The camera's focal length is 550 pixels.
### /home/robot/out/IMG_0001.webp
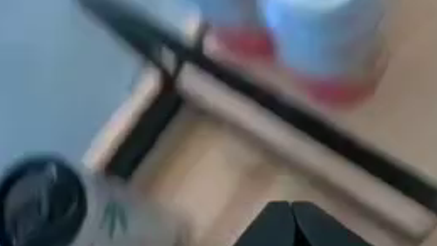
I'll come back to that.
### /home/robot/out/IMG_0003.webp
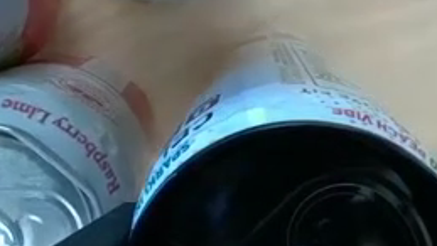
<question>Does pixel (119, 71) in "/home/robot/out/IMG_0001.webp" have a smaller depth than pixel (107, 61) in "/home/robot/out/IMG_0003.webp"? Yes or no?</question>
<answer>No</answer>
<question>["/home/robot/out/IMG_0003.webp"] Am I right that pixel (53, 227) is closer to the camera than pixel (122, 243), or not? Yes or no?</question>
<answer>No</answer>
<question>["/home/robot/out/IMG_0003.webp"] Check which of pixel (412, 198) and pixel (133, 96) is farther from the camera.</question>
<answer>Pixel (133, 96)</answer>
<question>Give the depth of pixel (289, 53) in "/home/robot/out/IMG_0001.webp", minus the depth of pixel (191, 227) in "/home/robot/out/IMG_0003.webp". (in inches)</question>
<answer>7.6 inches</answer>
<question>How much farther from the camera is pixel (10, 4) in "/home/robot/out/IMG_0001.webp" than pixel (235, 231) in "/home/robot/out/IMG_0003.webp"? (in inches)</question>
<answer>60.5 inches</answer>
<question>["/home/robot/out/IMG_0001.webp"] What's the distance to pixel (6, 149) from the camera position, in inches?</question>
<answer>58.1 inches</answer>
